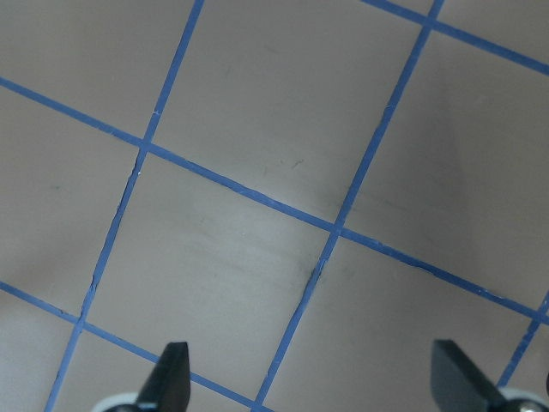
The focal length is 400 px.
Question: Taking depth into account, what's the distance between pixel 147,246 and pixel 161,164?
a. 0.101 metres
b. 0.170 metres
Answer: a

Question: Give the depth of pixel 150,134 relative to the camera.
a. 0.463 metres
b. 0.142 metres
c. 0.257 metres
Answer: a

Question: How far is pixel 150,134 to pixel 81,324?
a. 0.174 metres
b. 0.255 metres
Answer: b

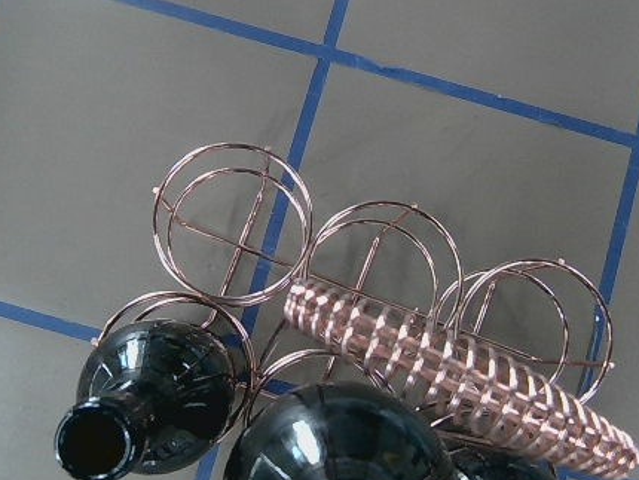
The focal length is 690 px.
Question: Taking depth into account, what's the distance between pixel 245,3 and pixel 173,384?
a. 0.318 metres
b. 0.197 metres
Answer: a

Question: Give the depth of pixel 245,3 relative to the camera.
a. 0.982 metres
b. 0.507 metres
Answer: b

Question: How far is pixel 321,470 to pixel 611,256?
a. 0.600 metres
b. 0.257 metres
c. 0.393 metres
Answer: c

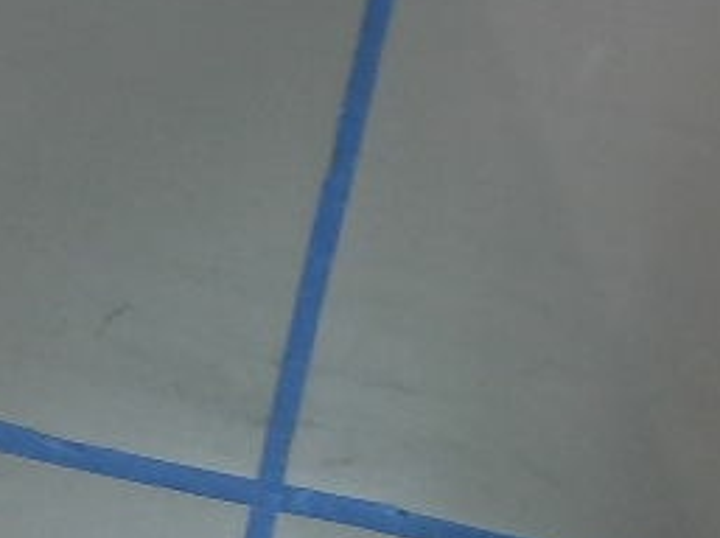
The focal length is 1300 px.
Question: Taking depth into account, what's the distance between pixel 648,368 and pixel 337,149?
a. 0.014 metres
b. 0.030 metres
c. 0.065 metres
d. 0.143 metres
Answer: d

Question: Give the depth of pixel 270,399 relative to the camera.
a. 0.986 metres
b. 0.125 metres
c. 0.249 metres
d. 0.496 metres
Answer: d

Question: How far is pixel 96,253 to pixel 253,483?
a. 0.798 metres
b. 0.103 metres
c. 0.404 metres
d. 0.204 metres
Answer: b

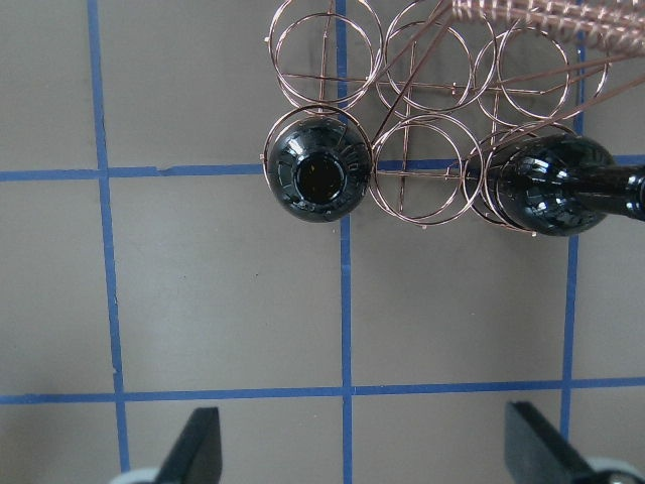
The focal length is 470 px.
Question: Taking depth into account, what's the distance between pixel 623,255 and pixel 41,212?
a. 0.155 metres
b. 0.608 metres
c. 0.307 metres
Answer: b

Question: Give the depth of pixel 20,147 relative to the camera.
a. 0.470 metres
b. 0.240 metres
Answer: a

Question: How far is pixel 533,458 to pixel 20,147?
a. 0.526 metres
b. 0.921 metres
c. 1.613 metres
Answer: a

